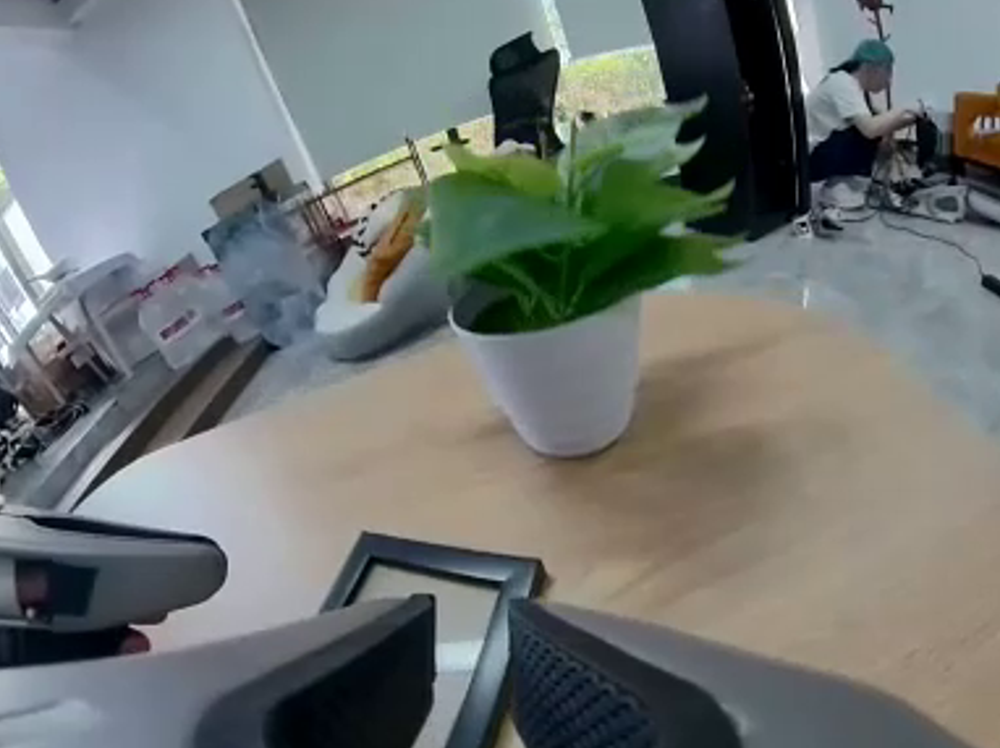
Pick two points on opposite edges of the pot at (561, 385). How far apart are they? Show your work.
Actual span ~ 8.4 cm
Edge pixels: (486, 379), (638, 377)
Span in pixels = sqrt((638 - 486)**2 + (379 - 377)**2) = 152 px
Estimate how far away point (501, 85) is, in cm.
178.0
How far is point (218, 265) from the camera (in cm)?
185.2
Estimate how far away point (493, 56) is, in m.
1.694
